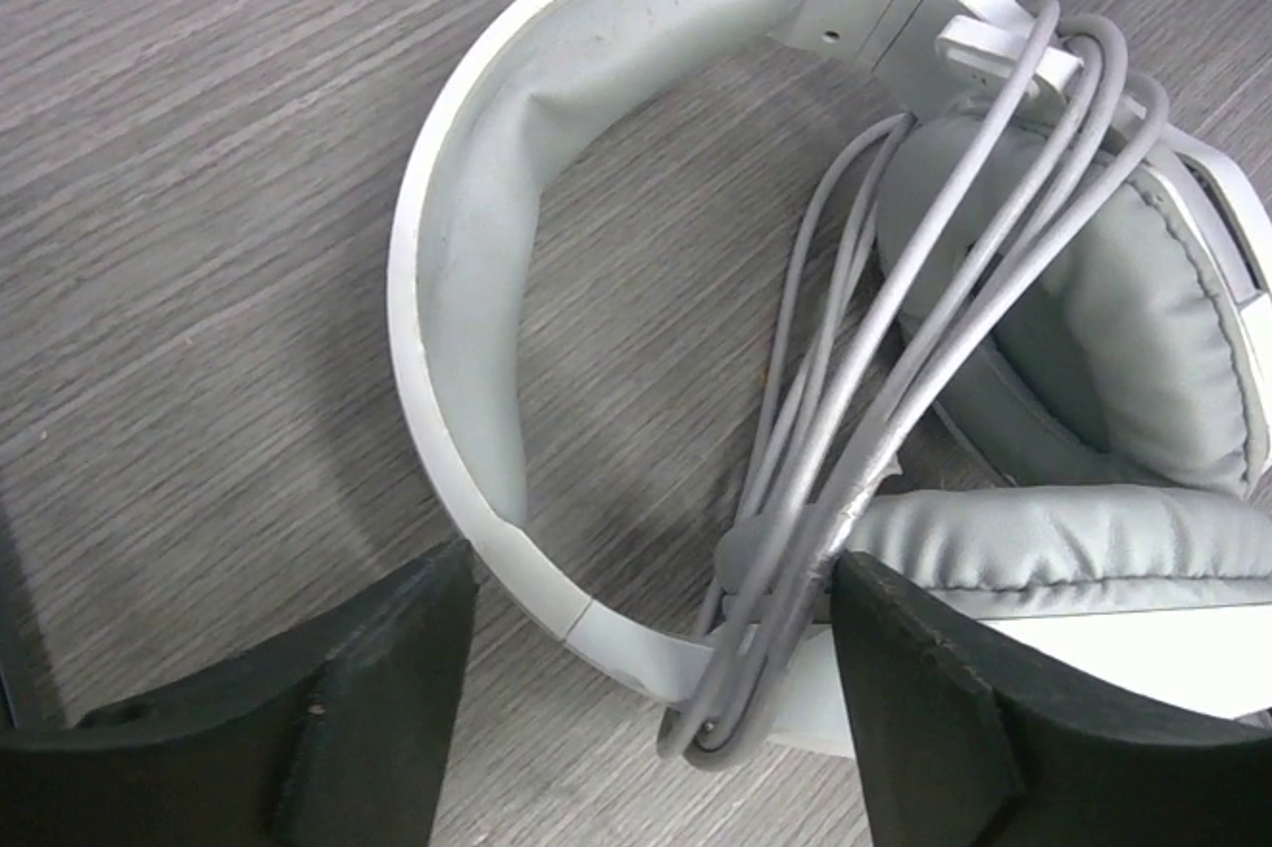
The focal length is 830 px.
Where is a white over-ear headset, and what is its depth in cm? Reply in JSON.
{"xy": [1046, 210], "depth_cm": 15.2}
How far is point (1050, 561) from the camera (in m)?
0.152
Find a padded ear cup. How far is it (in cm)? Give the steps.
Position in the image: (1028, 552)
Opposite edges: (1060, 486), (1065, 612)
Span in the image = sqrt((1065 - 1060)^2 + (612 - 486)^2) = 126 px
True span: about 2.4 cm
Depth = focal length * true span / span in the image = 830 * 2.4 / 126 = 15.8 cm
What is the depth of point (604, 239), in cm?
21.3
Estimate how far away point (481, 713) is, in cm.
19.2
